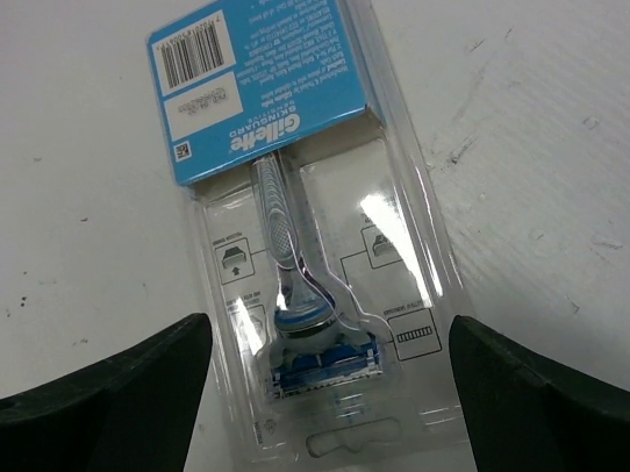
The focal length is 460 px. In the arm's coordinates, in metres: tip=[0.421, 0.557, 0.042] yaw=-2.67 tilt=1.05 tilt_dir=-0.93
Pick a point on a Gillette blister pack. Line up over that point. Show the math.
Gillette blister pack: pixel (336, 295)
Going straight down, the gripper lands at: (333, 318)
Gap right in the picture ≈ -0.001 m
Gap up in the picture ≈ 0.009 m
Picture right, in the arm's axes = (cos(yaw), sin(yaw)) = (cos(-2.67), sin(-2.67)) = (-0.891, -0.454)
Picture up, in the arm's axes = (-sin(yaw), cos(yaw)) = (0.454, -0.891)
Move = gap right × picture right + gap up × picture up = -0.001 × (-0.891, -0.454) + 0.009 × (0.454, -0.891) = (0.005, -0.008) m
New position = tip + move = (0.421, 0.557) + (0.005, -0.008) = (0.426, 0.549) m
Distance to move = √(0.005² + (-0.008)²) = 0.009 m
Already lined up (within 0.02 m)? 0.009 < 0.02, so yes
